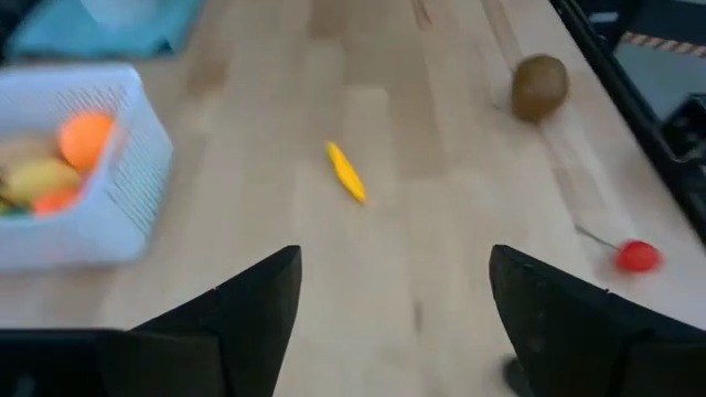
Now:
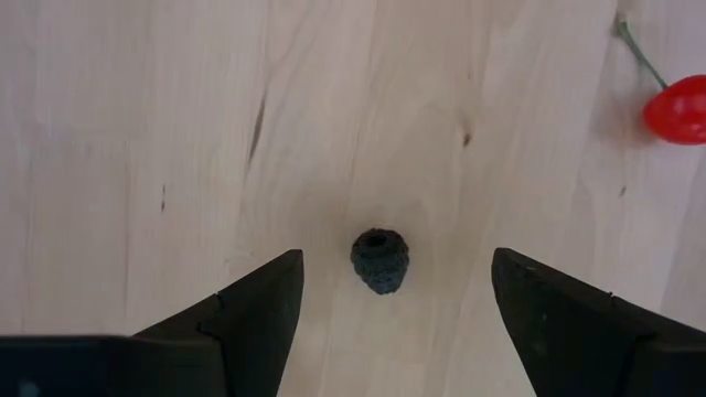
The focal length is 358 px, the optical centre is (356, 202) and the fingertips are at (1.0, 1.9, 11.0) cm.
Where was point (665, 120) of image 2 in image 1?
[626, 262]
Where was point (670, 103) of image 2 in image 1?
[625, 255]
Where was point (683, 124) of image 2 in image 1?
[636, 262]
